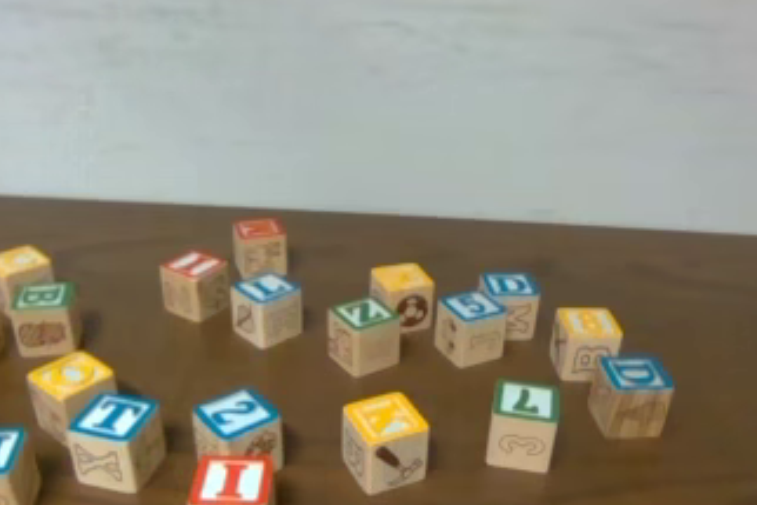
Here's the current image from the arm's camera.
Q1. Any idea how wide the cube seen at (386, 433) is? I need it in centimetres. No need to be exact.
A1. My estimate is 4 cm.

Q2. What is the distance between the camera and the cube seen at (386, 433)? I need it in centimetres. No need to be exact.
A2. Depth: 33 cm.

